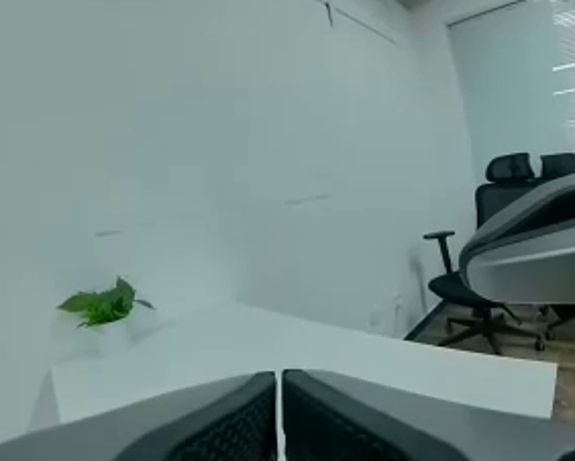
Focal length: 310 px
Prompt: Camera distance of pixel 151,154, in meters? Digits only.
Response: 0.848

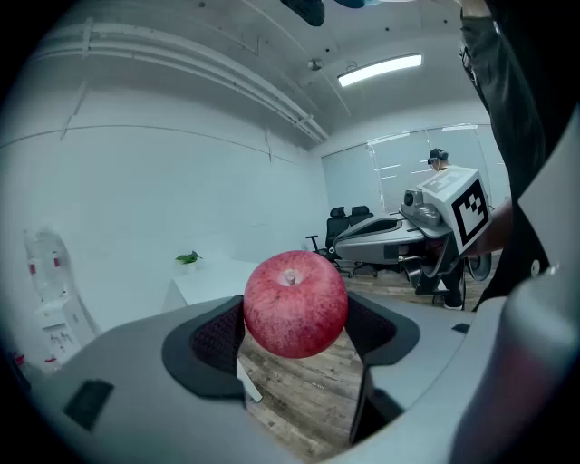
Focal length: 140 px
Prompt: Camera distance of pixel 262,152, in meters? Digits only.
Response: 1.850

